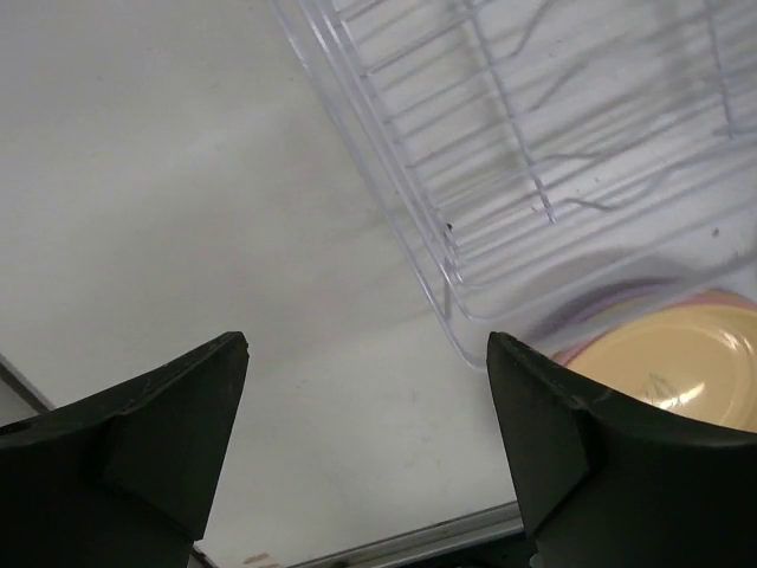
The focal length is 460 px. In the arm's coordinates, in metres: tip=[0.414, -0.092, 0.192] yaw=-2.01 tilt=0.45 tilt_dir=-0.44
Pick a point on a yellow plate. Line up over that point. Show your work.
Yellow plate: at (684, 360)
Spot straight below the gripper: (372, 204)
Error right in the image ≈ 0.237 m
Error up in the image ≈ -0.121 m
Image right, in the arm's axes = (cos(yaw), sin(yaw)) = (cos(-2.01), sin(-2.01)) = (-0.425, -0.905)
Image up, in the arm's axes = (-sin(yaw), cos(yaw)) = (0.905, -0.425)
Move = error right * image right + error up * image up = 0.237 * (-0.425, -0.905) + (-0.121) * (0.905, -0.425) = (-0.210, -0.163) m
Goal = tip + move = (0.414, -0.092) + (-0.210, -0.163) = (0.204, -0.255) m
Length of the move = sqrt((-0.210)^2 + (-0.163)^2) = 0.266 m
Already lined up (within 0.02 m)? 0.266 >= 0.02, so no
